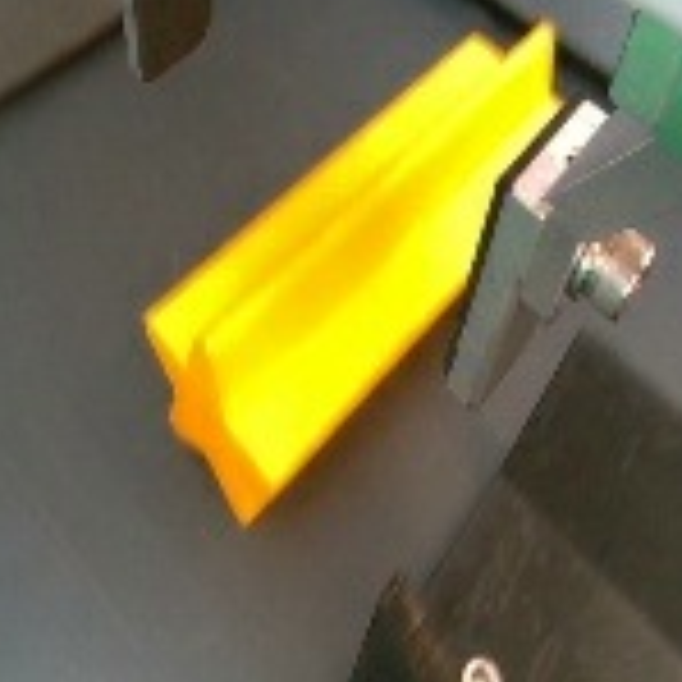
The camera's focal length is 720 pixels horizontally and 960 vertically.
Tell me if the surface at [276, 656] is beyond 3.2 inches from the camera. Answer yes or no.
Yes.
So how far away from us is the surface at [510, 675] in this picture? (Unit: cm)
19.4 centimeters.
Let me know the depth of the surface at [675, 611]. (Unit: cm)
20.2 centimeters.
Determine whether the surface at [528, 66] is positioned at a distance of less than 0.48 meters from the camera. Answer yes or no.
Yes.
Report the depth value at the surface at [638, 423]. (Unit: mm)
204 millimeters.
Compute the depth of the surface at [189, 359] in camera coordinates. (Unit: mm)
181 millimeters.
